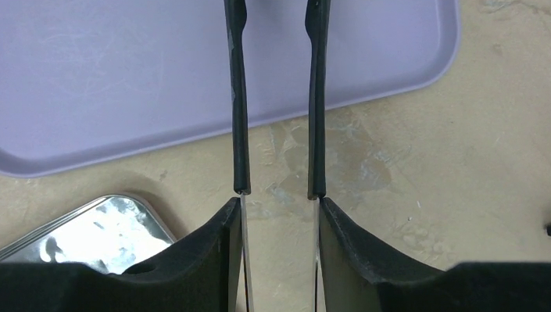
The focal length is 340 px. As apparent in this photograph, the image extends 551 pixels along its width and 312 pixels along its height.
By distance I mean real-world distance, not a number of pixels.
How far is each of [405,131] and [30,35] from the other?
0.241m

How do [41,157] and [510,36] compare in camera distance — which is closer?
[41,157]

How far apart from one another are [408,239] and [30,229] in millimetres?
261

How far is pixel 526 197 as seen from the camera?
268mm

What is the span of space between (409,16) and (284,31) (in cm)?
8.5

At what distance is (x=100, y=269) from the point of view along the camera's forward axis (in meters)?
0.220

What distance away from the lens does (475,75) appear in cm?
24.4

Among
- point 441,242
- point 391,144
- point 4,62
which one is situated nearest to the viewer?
point 4,62

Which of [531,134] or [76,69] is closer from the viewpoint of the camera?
[76,69]

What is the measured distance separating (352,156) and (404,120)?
0.150 ft

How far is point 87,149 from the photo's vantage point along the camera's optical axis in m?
0.209

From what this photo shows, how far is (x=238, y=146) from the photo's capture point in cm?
13.7

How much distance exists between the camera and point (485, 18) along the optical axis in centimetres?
23.8

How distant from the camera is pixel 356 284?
0.219 ft

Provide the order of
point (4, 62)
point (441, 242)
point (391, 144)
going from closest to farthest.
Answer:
point (4, 62) → point (391, 144) → point (441, 242)

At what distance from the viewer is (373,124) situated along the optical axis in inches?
9.37

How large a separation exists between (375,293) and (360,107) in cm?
19.5

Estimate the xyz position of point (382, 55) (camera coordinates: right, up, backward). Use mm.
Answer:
(71, 67, -227)

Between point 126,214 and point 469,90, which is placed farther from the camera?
point 469,90

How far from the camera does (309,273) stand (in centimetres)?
24.9

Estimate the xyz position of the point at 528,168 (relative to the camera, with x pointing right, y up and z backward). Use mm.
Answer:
(203, -10, -264)

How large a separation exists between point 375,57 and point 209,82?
0.360ft

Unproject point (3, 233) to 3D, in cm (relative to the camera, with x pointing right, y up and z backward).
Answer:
(-16.9, -4.8, -21.1)
